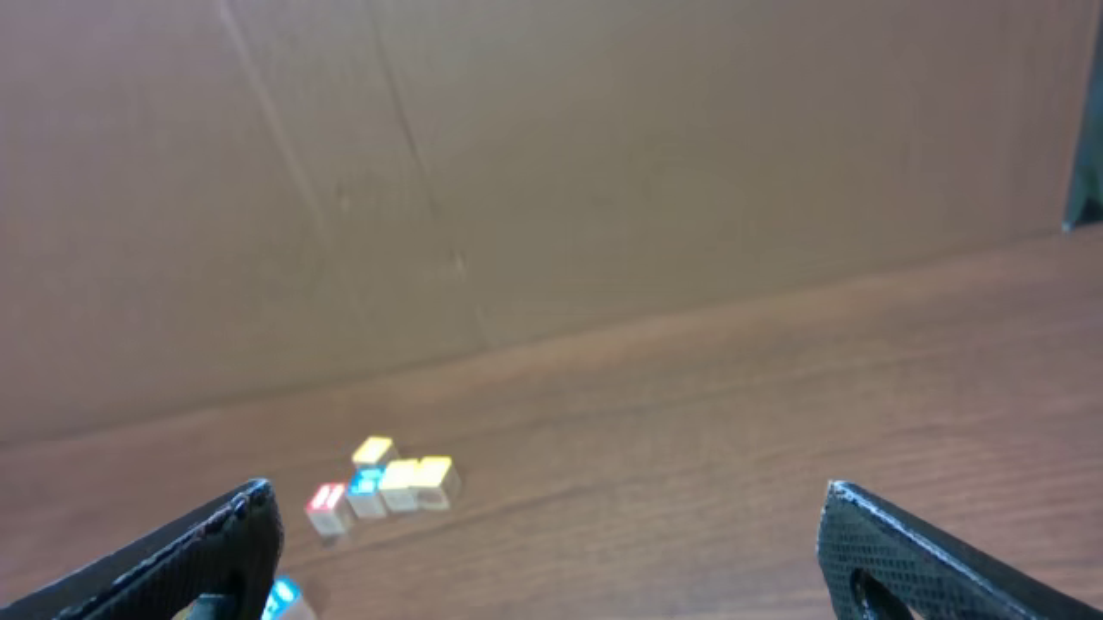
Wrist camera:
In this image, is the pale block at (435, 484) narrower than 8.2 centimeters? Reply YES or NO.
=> YES.
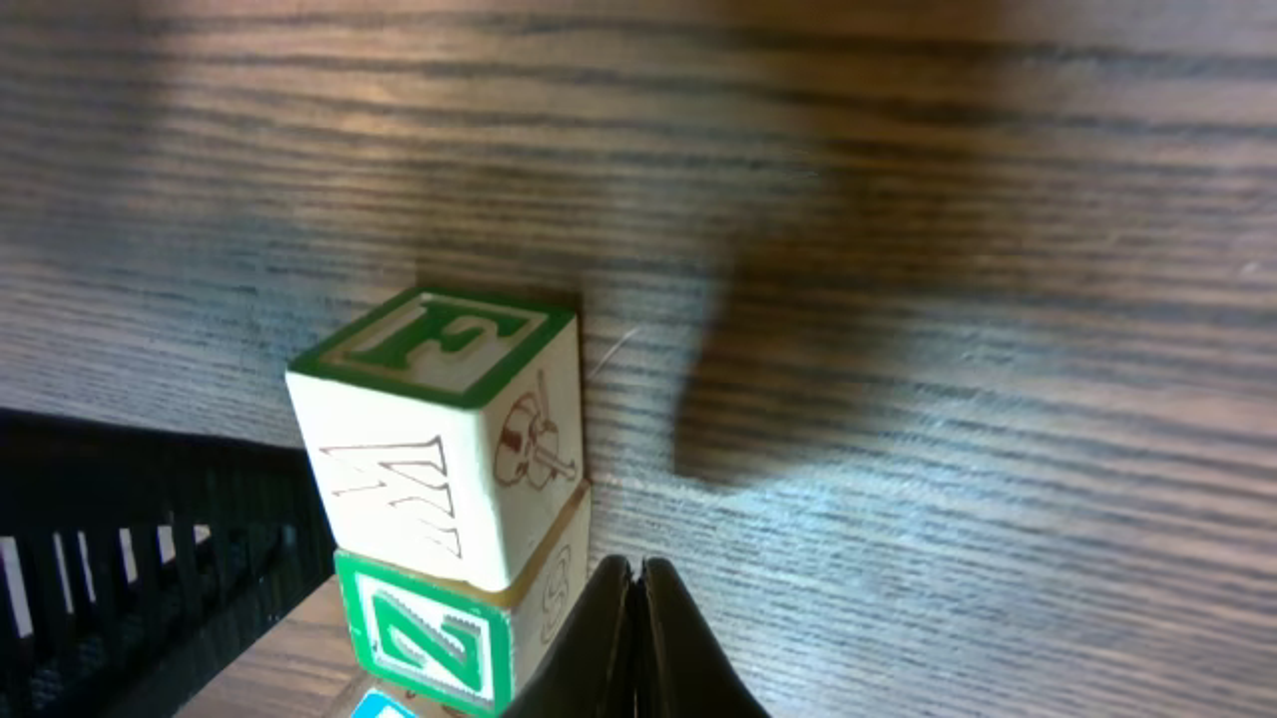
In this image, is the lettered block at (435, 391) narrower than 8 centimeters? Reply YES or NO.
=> YES.
